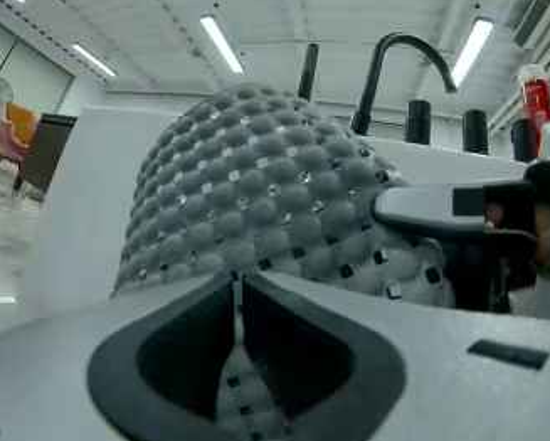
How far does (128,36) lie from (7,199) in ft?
12.577

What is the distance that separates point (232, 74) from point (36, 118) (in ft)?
11.331

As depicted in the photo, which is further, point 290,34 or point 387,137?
point 387,137

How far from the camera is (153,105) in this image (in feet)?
16.455

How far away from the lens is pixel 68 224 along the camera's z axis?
1.571 ft

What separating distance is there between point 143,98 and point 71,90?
1823 mm

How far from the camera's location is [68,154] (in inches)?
19.71

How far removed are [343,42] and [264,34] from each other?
3.738ft

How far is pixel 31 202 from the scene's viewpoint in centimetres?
146.7

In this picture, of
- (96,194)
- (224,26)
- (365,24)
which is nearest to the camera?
(96,194)

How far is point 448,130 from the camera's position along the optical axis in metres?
3.848

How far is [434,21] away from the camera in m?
2.098

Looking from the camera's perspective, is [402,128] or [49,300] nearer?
[49,300]

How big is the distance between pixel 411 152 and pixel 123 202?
514 millimetres

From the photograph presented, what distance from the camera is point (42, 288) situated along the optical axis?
1.598 ft

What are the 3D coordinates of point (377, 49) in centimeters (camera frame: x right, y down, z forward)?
(20.5, -30.5, 39.1)

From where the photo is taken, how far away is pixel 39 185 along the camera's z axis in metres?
1.507

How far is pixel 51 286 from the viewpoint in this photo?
1.577 ft

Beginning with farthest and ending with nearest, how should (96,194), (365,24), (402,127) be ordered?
1. (402,127)
2. (365,24)
3. (96,194)

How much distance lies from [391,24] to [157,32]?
3.594 meters

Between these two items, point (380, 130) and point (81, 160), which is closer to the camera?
point (81, 160)

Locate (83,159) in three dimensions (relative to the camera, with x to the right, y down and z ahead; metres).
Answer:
(-0.454, -0.124, 0.486)

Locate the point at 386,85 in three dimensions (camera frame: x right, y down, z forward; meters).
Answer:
(1.869, -2.078, 3.573)
